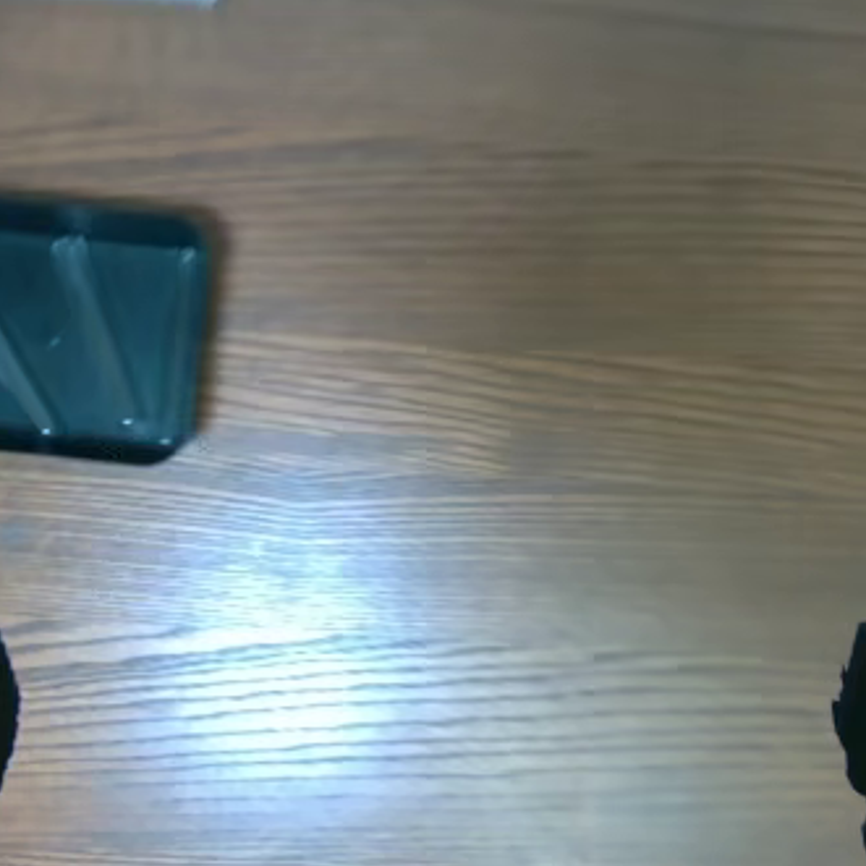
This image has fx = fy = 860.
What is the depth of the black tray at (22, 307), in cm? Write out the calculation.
Physical span ≈ 13.7 cm
Opposite edges: (9, 448), (32, 201)
Span in the image = sqrt((32 - 9)^2 + (448 - 201)^2) = 248 px
Depth = focal length * physical span / span in the image = 860 * 13.7 / 248 = 47.5 cm
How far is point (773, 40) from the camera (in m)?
0.510
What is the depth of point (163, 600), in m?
0.462
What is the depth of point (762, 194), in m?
0.502
